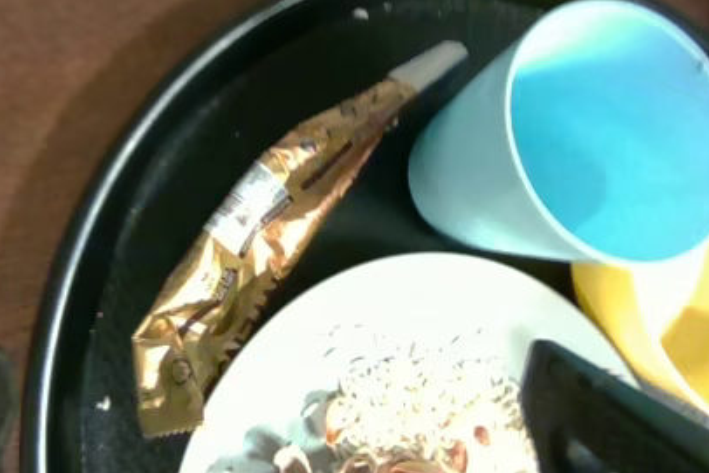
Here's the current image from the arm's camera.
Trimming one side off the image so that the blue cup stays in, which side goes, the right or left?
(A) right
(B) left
B
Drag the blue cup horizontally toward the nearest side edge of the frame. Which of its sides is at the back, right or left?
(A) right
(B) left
B
